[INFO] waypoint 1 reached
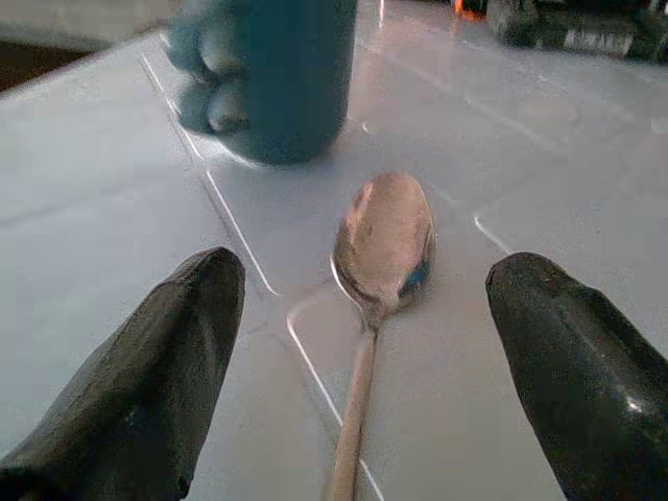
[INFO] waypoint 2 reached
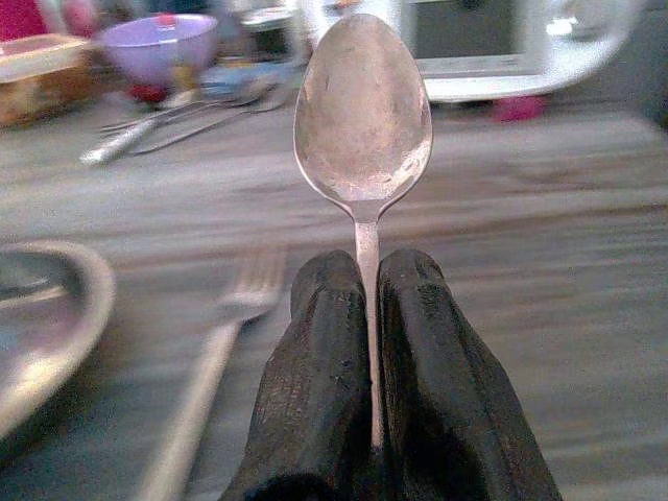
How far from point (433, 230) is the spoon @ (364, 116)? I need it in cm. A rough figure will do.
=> 13
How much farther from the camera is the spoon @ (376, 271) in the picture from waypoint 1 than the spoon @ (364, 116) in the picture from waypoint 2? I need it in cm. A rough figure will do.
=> 3
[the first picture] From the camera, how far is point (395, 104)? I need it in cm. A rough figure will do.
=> 31
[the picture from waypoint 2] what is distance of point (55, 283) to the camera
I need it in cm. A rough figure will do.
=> 20
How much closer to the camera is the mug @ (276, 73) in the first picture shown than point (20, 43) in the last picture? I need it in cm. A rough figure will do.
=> 31
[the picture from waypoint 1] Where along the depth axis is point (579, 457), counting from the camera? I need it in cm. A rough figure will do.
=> 7
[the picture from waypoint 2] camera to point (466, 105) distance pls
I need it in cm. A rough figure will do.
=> 38
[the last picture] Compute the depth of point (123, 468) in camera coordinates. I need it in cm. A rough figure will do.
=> 14
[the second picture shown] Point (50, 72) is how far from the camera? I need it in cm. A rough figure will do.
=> 43
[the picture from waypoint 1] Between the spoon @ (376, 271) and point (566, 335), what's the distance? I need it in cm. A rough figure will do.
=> 9
